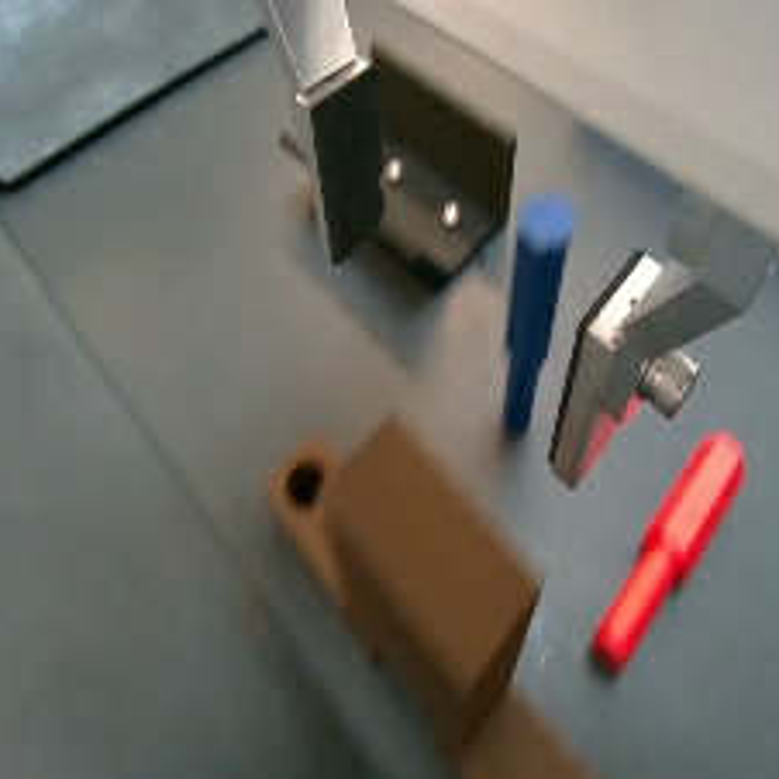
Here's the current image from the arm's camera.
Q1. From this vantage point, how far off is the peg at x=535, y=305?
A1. Somewhere near 21.7 centimetres.

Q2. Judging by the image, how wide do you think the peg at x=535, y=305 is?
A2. Just about 1.8 centimetres.

